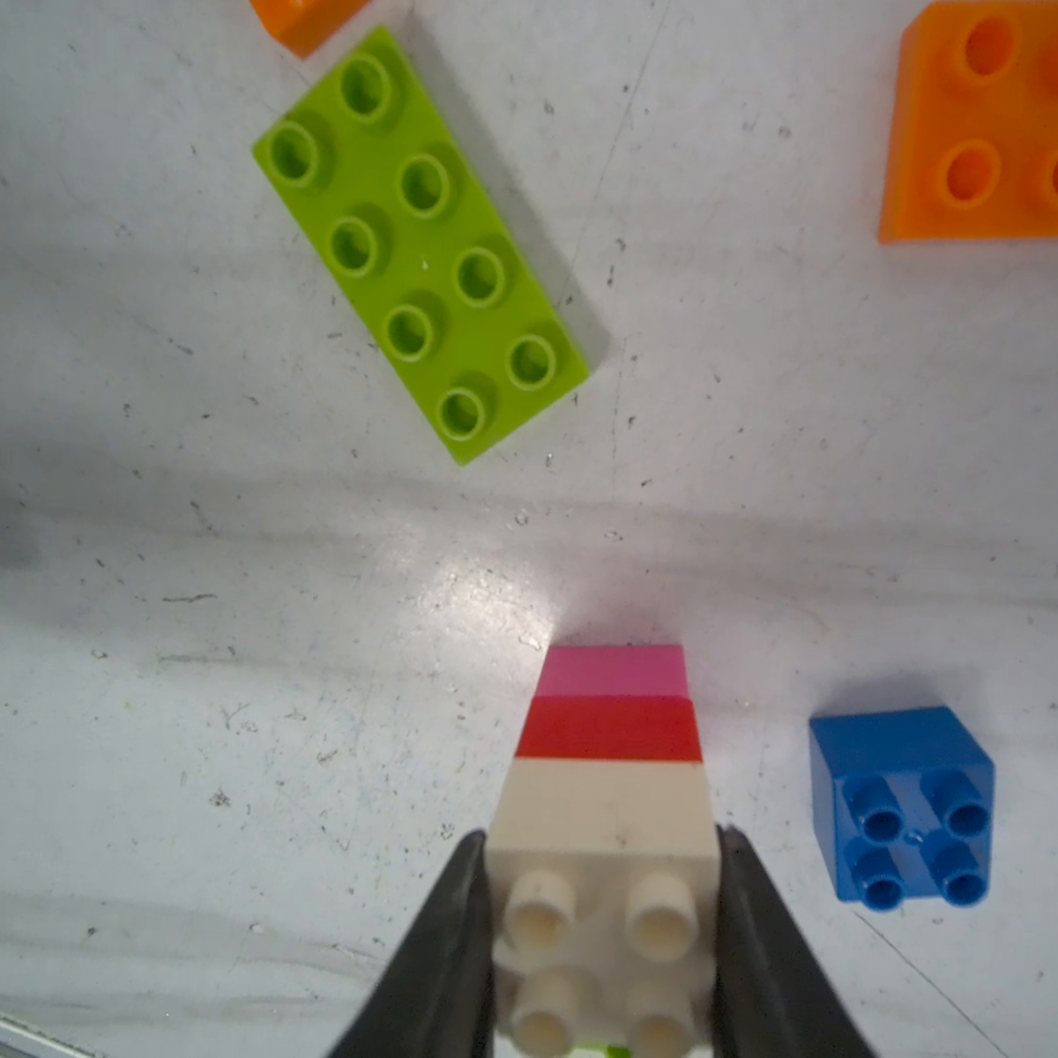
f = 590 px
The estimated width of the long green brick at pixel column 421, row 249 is 31 mm.
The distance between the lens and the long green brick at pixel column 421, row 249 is 107 mm.
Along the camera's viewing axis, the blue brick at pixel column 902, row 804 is 120 mm out.
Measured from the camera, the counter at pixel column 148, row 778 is 155 mm away.
